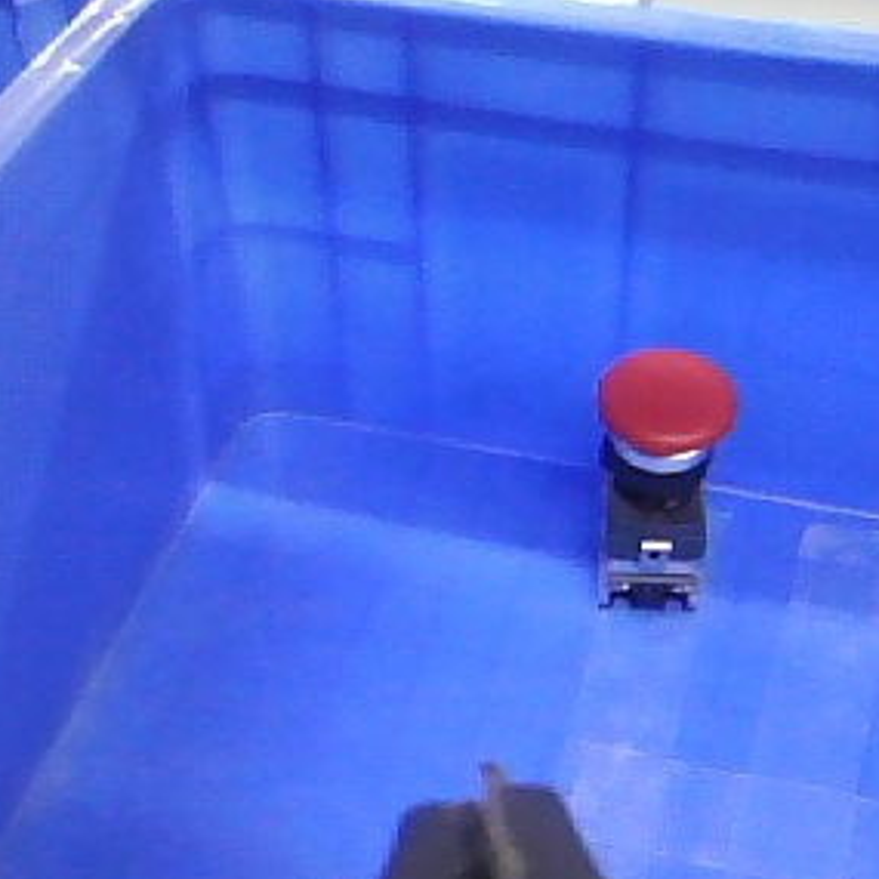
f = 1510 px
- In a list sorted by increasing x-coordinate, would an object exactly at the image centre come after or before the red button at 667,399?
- before
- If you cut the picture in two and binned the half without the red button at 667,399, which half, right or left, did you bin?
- left
